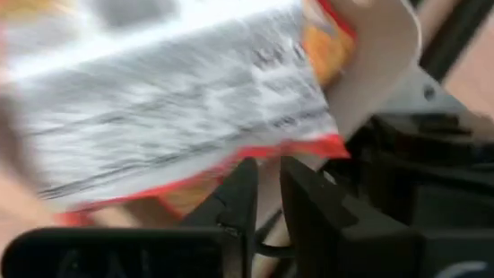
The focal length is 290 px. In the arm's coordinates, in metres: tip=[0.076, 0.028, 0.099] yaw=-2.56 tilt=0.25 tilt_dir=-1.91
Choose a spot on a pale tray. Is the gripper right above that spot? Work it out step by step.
Pale tray: at (372, 36)
Spot straight below the gripper: (224, 114)
Offset right in the image ≈ 0.086 m
Offset up in the image ≈ 0.053 m
Image right, in the arm's axes = (cos(yaw), sin(yaw)) = (cos(-2.56), sin(-2.56)) = (-0.836, -0.549)
Image up, in the arm's axes = (-sin(yaw), cos(yaw)) = (0.549, -0.836)
Move = offset right · image right + offset up · image up = 0.086 · (-0.836, -0.549) + 0.053 · (0.549, -0.836) = (-0.043, -0.092) m
Goal = tip + move = (0.076, 0.028) + (-0.043, -0.092) = (0.033, -0.064) m
Length of the move = √((-0.043)² + (-0.092)²) = 0.102 m
Lined up (within 0.02 m)? 0.102 ≥ 0.02, so no
